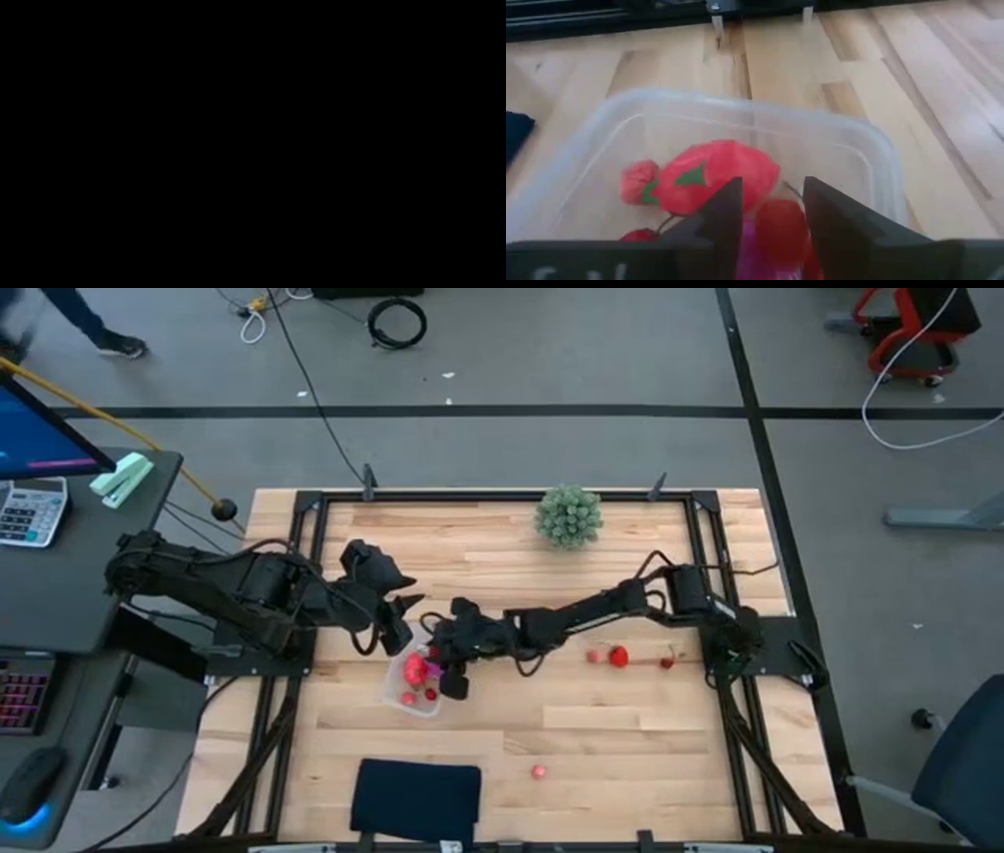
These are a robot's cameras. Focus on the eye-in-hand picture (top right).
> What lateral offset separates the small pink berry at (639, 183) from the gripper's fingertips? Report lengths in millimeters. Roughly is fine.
81 to the left
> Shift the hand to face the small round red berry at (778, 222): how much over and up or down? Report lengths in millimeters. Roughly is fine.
1 to the right; 15 down
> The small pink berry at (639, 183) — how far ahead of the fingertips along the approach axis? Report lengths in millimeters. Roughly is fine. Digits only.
42
